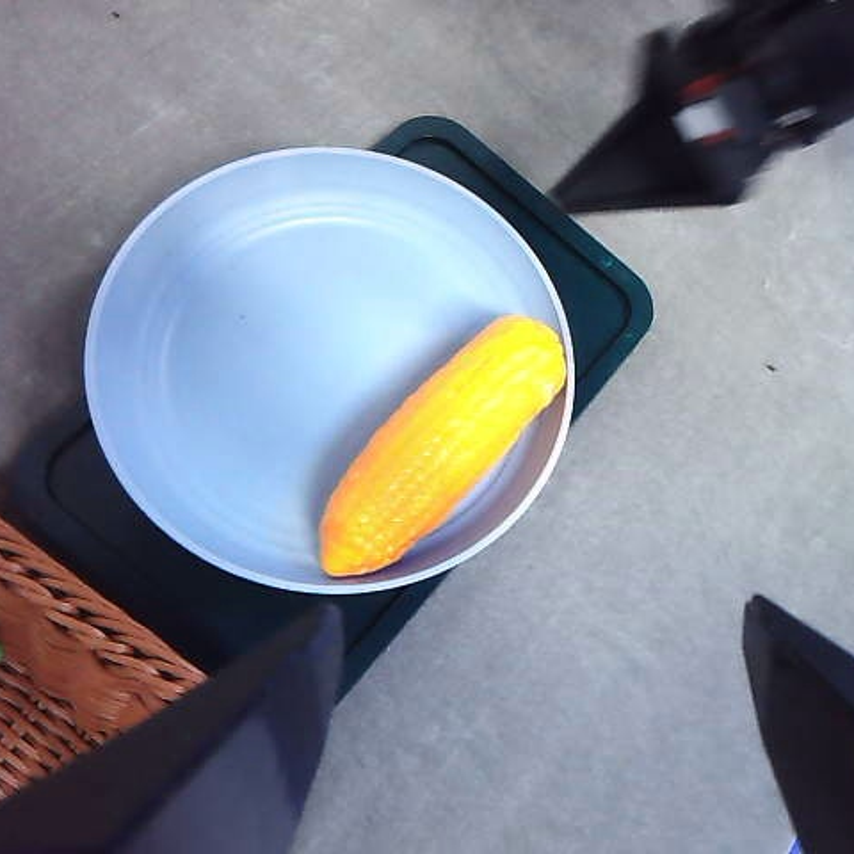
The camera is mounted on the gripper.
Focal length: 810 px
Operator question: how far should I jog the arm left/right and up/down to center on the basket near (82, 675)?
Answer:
You point straight at the basket after moving 0.166 meters to the left and 0.114 meters down.
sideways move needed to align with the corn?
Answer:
The horizontal offset in the image from the tool tip to the corn is 0.039 meters to the left.
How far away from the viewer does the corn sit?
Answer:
The corn appears at a camera distance of 0.334 meters.
